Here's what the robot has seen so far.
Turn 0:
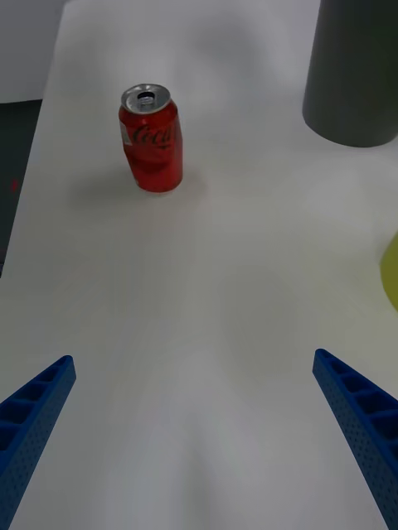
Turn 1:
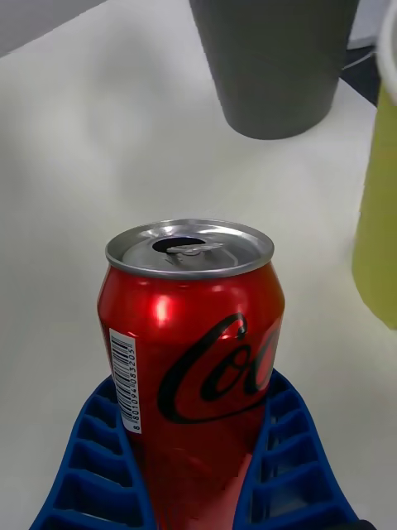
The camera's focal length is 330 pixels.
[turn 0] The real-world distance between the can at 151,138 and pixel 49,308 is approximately 0.214 metres.
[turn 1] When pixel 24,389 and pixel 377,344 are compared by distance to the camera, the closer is pixel 377,344.
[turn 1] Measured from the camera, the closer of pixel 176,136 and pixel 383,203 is pixel 383,203.
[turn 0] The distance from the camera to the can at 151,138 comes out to 0.357 metres.
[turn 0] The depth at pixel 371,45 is 0.375 metres.
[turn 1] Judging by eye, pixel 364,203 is 0.247 metres from the camera.
